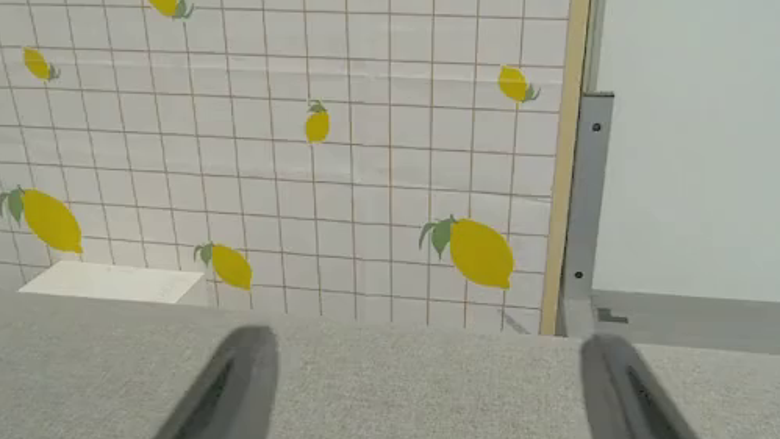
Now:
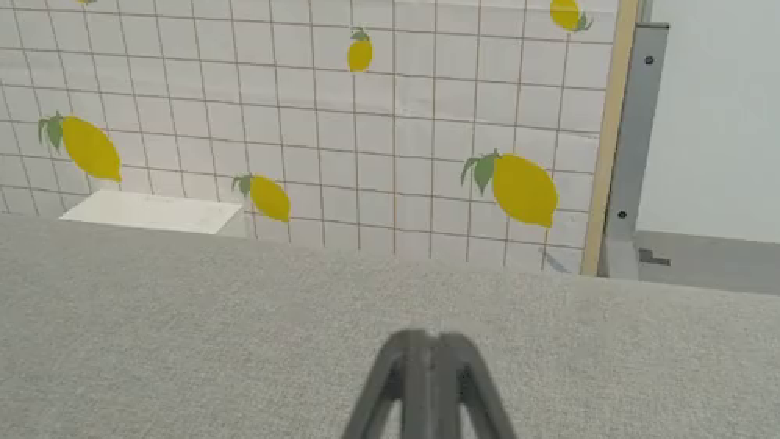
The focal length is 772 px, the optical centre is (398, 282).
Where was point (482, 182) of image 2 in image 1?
[439, 246]
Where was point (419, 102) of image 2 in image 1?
[376, 170]
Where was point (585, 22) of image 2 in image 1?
[532, 93]
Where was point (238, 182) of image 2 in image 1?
[199, 251]
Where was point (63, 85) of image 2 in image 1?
[24, 159]
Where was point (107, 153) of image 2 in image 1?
[68, 225]
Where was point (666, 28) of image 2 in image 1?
[611, 97]
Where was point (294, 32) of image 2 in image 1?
[253, 105]
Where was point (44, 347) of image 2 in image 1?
out of view
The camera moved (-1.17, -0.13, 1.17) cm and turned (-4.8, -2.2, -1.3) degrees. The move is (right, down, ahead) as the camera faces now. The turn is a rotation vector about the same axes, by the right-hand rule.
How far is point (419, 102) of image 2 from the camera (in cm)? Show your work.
Match in image 1: (376, 170)
Lens distortion: small
Without the rotation = (376, 170) rotated by (4.8, 2.2, 1.3) degrees = (409, 103)
Disparity in x = 409 − 419 = -10 px
Pixels from centre = 409 − 398 = 11 px
Depth = (focal length × move right − pixels from centre × move ahead) / disparity = (772 × (-1.17) − 11 × 1.17) / (-10) = (-903.24 − 12.87) / (-10) = -916.11 / (-10) = 91.6 cm
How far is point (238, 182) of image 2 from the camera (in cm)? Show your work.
Match in image 1: (199, 251)
Lens distortion: small
Without the rotation = (199, 251) rotated by (4.8, 2.2, 1.3) degrees = (231, 182)
Disparity in x = 231 − 238 = -7 px, too small to triangulate
Depth ≈ 102.1 cm
